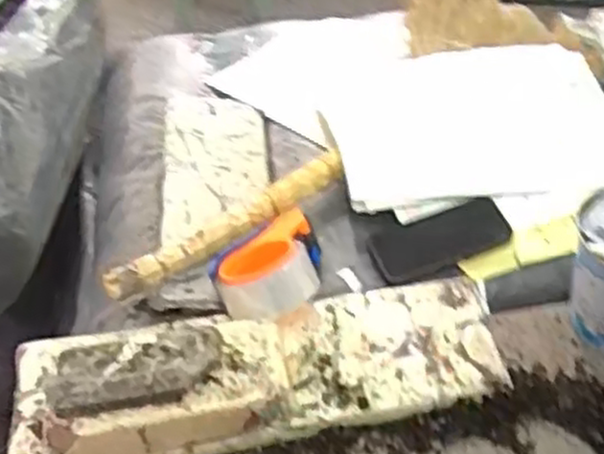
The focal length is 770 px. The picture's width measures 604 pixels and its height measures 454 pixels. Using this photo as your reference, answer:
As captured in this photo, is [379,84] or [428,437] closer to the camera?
[428,437]

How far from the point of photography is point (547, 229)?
917 millimetres

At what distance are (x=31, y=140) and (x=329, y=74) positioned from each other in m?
0.503

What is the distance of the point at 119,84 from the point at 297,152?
0.376 meters

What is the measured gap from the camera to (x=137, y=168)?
3.583ft

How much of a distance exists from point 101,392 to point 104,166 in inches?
20.72

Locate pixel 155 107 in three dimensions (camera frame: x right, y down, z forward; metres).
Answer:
(-0.203, -0.172, 1.163)

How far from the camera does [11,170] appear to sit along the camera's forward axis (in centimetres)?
96.9

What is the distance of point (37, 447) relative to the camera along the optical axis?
735 millimetres

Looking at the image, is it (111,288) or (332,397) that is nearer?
(332,397)

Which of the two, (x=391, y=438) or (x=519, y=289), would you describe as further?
(x=519, y=289)

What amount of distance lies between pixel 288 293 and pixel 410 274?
7.07 inches

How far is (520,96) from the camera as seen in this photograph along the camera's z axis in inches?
44.55

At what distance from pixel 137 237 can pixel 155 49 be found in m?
0.399

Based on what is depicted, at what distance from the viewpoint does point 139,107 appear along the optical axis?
1.192 metres

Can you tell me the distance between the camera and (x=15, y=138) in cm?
98.2

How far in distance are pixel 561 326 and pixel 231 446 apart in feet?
1.238

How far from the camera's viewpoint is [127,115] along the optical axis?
3.928ft

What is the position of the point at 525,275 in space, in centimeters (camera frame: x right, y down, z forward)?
(26.7, 5.8, 88.4)

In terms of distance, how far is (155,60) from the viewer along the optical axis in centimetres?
125.2

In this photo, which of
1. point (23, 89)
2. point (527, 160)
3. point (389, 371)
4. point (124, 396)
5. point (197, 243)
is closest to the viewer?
point (124, 396)

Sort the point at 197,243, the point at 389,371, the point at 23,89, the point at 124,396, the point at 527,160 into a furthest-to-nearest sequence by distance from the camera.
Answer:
the point at 527,160 > the point at 23,89 > the point at 197,243 > the point at 389,371 > the point at 124,396

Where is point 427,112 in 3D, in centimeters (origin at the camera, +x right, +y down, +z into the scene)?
(20.1, -18.2, 121.2)
